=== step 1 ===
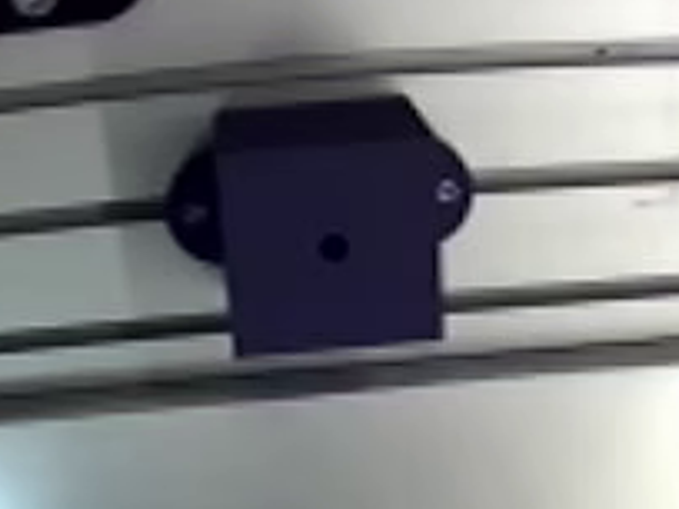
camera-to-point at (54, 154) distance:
488 mm.
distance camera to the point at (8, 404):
516 mm.
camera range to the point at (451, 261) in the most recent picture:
518 mm.
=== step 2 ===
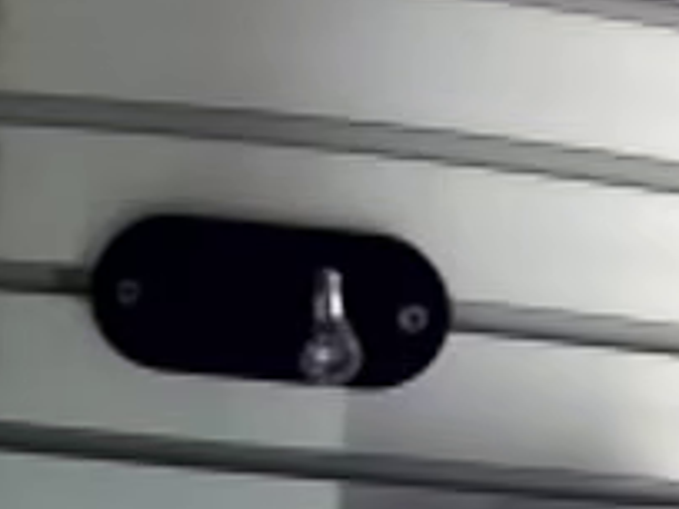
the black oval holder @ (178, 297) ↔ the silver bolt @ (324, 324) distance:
45 mm.
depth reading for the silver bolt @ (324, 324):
352 mm.
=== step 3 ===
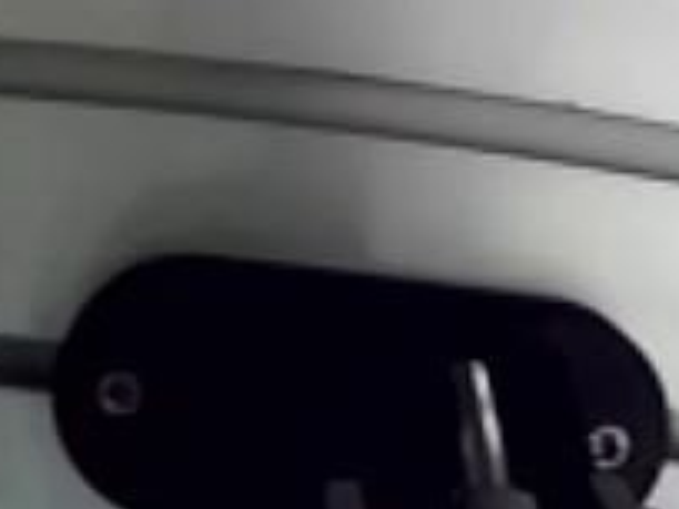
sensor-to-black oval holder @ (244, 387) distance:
203 mm.
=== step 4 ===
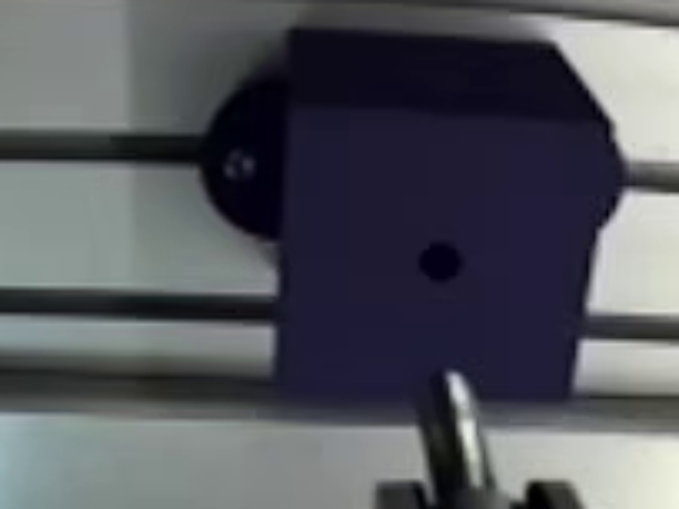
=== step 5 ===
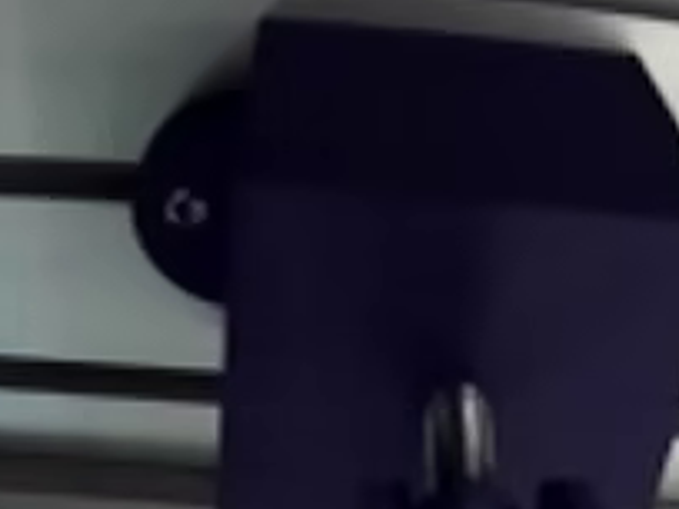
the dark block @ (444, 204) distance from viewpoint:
184 mm.
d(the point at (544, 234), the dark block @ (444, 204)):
16 mm.
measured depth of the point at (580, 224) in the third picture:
215 mm.
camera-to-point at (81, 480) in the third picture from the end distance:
217 mm.
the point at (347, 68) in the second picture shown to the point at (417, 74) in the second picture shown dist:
20 mm.
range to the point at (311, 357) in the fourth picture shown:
307 mm.
